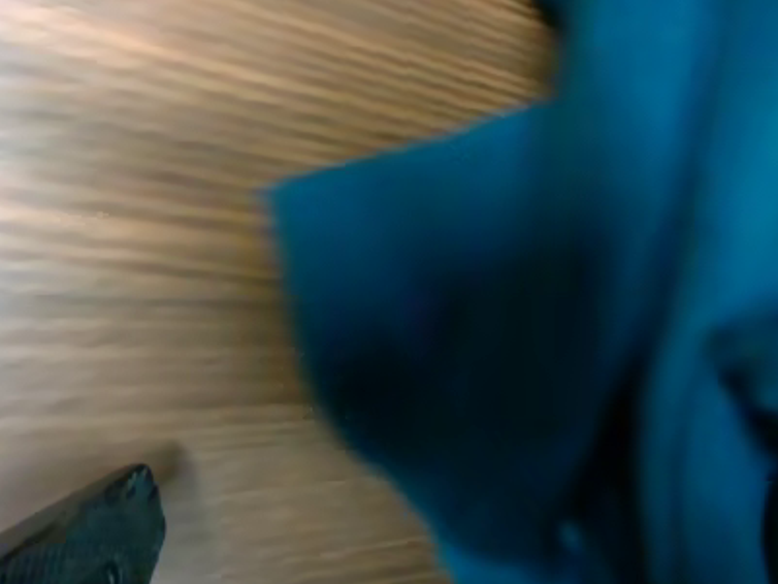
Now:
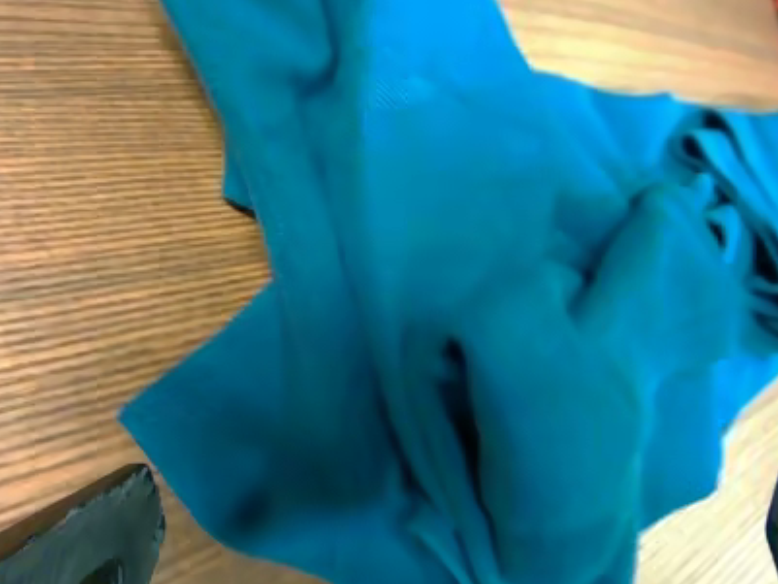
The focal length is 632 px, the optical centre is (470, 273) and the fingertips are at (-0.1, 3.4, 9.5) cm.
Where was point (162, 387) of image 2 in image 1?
[327, 179]
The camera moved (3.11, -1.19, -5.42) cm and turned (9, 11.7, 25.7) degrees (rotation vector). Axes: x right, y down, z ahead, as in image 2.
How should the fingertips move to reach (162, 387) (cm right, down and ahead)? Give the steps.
In image 1: (327, 179)
Lens distortion: small, but the shift is too small to rely on once the turn is undone
Depth: about 15.8 cm
Right of the camera = (x - centre x) * depth / focal length = (162 - 470) * 15.8 / 632 = -7.7 cm
Down from the camera = (y - centre y) * depth / focal length = (387 - 273) * 15.8 / 632 = 2.9 cm
From the fingertips = (right, down, depth) - fingertips = (-7.7, 2.9, 15.8) - (-0.1, 3.4, 9.5) = (-7.6, -0.5, 6.3) cm
Would closing now pinch that exact spot? no
